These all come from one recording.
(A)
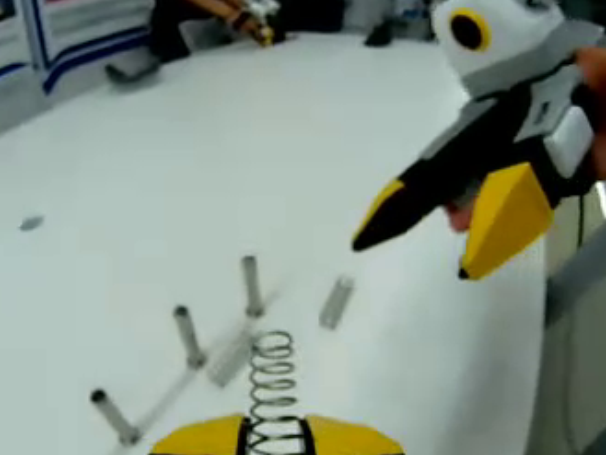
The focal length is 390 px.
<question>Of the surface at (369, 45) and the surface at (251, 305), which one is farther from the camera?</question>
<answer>Probably the surface at (369, 45).</answer>
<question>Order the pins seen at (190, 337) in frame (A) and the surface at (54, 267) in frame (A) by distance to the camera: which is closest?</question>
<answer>The pins seen at (190, 337) in frame (A) is the nearer one.</answer>
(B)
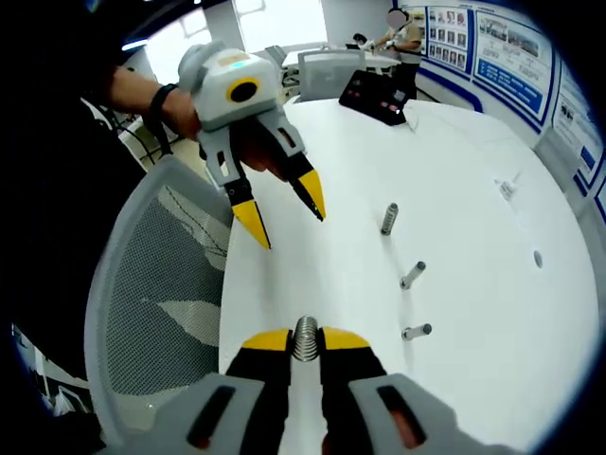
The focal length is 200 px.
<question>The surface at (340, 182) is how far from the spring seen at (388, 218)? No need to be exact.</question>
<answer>Somewhere around 13 centimetres.</answer>
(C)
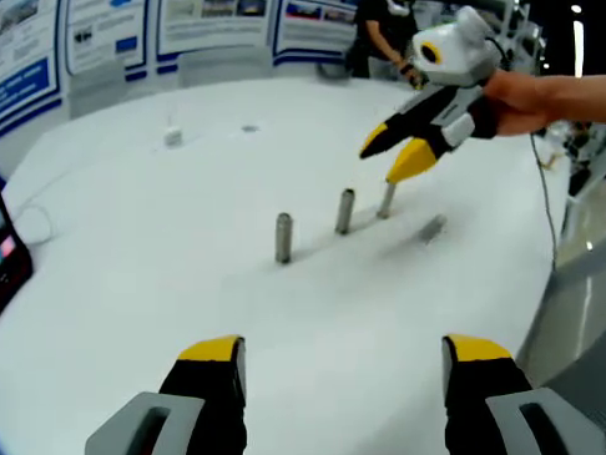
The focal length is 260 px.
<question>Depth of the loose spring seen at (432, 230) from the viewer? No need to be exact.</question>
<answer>About 31 centimetres.</answer>
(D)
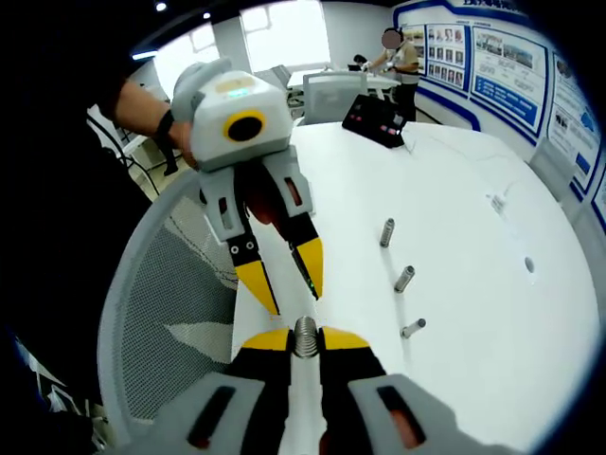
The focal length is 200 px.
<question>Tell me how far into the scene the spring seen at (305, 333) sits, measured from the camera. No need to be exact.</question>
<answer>That's 11 centimetres.</answer>
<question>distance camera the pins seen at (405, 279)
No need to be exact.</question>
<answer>23 centimetres, roughly.</answer>
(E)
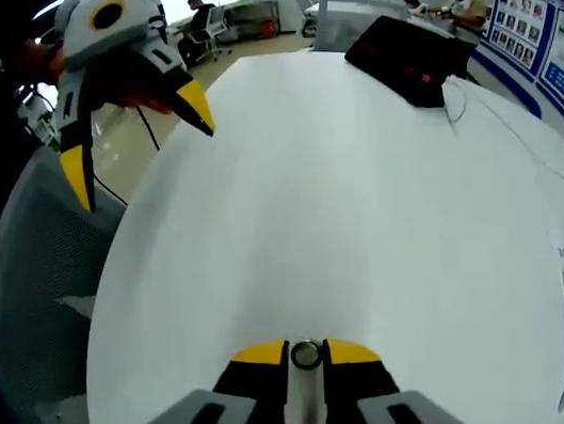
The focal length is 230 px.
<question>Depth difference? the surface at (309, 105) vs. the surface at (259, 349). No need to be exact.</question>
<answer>by 21 centimetres</answer>
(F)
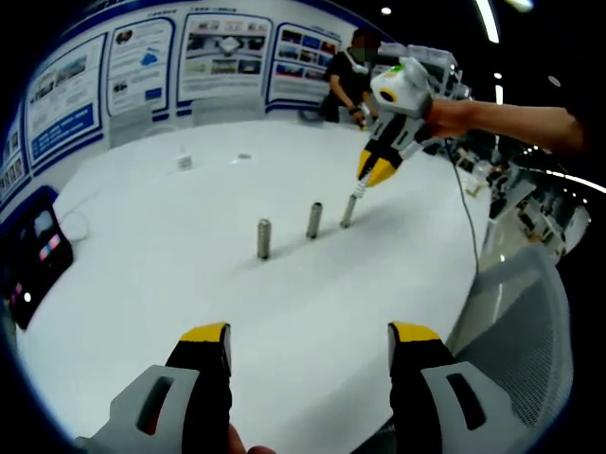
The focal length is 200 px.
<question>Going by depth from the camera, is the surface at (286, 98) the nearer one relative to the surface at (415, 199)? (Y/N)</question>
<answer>N.</answer>
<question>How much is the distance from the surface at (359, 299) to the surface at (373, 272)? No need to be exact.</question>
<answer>They're about 5 centimetres apart.</answer>
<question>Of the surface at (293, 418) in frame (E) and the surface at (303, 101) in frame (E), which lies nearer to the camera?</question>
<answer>That's the surface at (293, 418) in frame (E).</answer>
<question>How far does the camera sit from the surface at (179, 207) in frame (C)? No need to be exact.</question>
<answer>I'd estimate 32 centimetres.</answer>
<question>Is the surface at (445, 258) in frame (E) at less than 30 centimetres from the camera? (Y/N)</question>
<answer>Y.</answer>
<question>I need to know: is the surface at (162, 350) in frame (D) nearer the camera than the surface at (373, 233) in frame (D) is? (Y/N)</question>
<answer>Y.</answer>
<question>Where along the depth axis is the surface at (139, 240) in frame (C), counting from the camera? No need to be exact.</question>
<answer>About 27 centimetres.</answer>
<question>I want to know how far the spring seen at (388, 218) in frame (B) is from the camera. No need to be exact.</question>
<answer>Somewhere near 24 centimetres.</answer>
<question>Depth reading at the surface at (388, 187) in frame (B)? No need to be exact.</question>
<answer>Roughly 32 centimetres.</answer>
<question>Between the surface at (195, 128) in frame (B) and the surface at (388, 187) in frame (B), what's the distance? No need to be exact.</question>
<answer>About 30 centimetres, straight-line.</answer>
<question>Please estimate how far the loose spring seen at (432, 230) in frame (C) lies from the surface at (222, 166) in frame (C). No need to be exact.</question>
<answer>Around 33 centimetres.</answer>
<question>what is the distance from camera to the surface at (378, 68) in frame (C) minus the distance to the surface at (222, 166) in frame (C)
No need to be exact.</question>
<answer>93 centimetres behind.</answer>
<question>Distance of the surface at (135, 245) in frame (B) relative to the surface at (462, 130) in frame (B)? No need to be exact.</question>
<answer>That's roughly 84 centimetres.</answer>
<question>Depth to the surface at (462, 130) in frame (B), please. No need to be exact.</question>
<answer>The camera is 42 centimetres from the surface at (462, 130) in frame (B).</answer>
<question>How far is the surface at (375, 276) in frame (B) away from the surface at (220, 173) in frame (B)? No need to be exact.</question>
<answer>Roughly 21 centimetres in a straight line.</answer>
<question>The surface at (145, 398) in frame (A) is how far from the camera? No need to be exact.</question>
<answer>It's roughly 25 centimetres from the lens.</answer>
